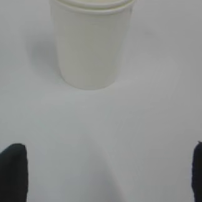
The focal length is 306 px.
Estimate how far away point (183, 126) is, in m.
0.235
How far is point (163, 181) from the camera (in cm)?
20.0
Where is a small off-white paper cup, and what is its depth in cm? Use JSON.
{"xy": [91, 23], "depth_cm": 20.6}
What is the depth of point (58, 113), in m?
0.236
